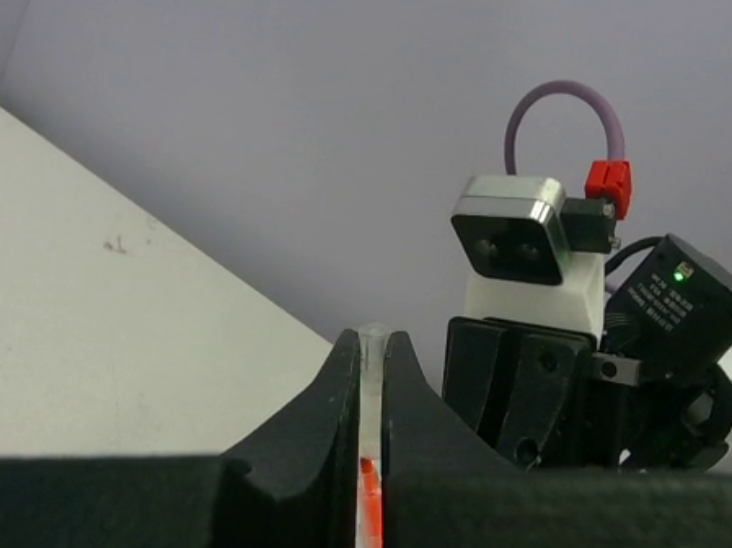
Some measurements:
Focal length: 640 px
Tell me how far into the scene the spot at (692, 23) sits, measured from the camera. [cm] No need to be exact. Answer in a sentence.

From the lens, the spot at (692, 23) is about 60 centimeters away.

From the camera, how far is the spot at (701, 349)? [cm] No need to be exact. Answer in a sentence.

The spot at (701, 349) lies at roughly 29 centimeters from the camera.

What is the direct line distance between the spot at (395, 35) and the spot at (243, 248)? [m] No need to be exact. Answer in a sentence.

As the crow flies, the spot at (395, 35) to the spot at (243, 248) is 0.32 meters.

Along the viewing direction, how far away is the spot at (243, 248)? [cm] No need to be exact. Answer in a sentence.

From where the picture was taken, the spot at (243, 248) is about 82 centimeters away.

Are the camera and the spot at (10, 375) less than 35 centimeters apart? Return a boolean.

False

